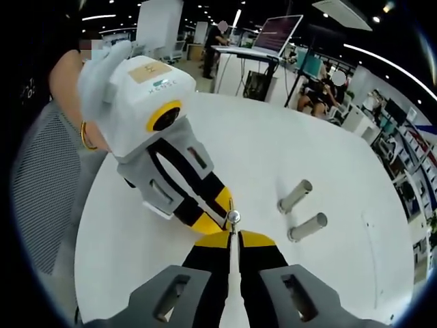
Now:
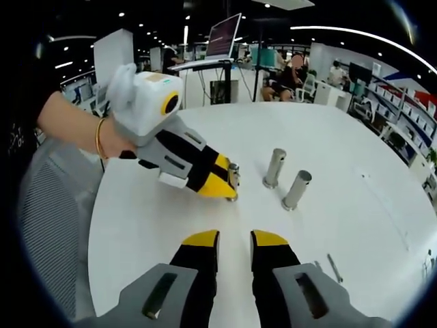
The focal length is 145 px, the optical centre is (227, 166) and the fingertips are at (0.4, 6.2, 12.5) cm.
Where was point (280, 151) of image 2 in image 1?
[308, 184]
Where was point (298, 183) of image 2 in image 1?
[313, 223]
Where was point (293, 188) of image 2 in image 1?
[306, 225]
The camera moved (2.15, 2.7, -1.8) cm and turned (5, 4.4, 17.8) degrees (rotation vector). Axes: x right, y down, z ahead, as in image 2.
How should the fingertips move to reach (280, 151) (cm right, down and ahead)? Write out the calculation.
Same point in image 1: (308, 184)
Lens distortion: large, but it has little effect on this depth
With the camera's turn undone = (308, 184) rotated by (-5, -4.4, -17.8) degrees = (298, 173)
Shift in y = 173 - 151 = 22 px
Pixels from centre = 173 - 166 = 7 px
Depth = (focal length × move down - pixels from centre × move ahead) / shift = (145 × 2.7 - 7 × (-1.8)) / 22 = (391.5 - (-12.6)) / 22 = 404.1 / 22 = 18.4 cm
Right of the camera ≈ 7.0 cm
Down from the camera ≈ -2.1 cm
Offset = (right, down, depth) - fingertips = (7.0, -2.1, 18.4) - (0.4, 6.2, 12.5) = (6.6, -8.3, 5.9) cm
Between the fingers? no
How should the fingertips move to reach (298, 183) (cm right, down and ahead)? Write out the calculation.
Same point in image 1: (313, 223)
Lens distortion: too large to triangulate
Estimated depth ≈ 16.0 cm
Right of the camera ≈ 8.6 cm
Down from the camera ≈ 2.0 cm
Offset = (right, down, depth) - fingertips = (8.6, 2.0, 16.0) - (0.4, 6.2, 12.5) = (8.2, -4.2, 3.5) cm
Between the fingers? no
